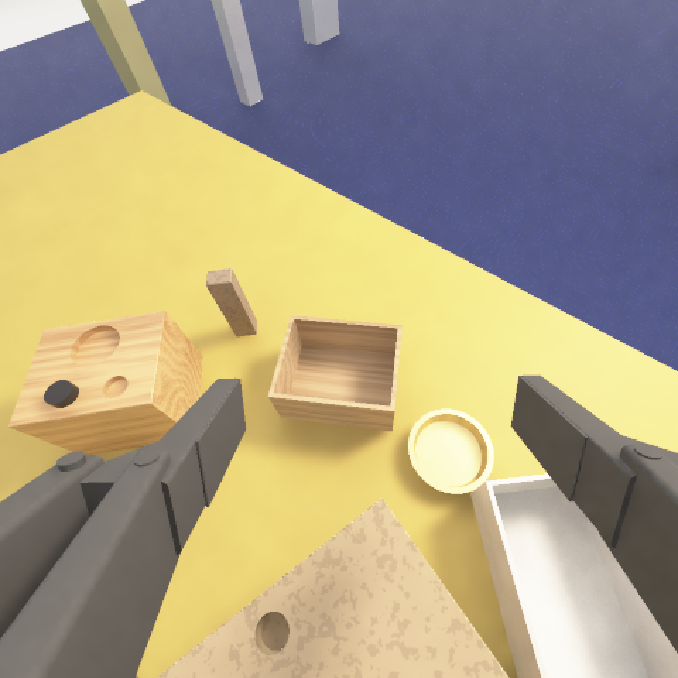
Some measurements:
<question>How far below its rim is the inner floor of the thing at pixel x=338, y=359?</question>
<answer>approx. 0.038 m</answer>
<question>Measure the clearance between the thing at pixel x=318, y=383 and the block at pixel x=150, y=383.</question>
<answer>approx. 0.063 m</answer>
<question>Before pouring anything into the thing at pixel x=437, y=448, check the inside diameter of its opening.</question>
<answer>approx. 0.049 m</answer>
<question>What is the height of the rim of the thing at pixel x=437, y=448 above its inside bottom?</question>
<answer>approx. 0.009 m</answer>
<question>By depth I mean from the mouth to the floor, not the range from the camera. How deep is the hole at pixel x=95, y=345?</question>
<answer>approx. 0.006 m</answer>
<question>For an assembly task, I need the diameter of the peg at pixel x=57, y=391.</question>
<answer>approx. 0.016 m</answer>
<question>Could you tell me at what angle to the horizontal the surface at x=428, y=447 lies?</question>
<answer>approx. 0°</answer>
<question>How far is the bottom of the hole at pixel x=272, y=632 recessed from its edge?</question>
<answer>approx. 0.009 m</answer>
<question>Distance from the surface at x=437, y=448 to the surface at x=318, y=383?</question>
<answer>approx. 0.101 m</answer>
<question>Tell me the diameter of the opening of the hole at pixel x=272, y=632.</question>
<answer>approx. 0.014 m</answer>
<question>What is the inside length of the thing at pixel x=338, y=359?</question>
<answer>approx. 0.078 m</answer>
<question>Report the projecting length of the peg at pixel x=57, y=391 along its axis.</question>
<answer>approx. 0.006 m</answer>
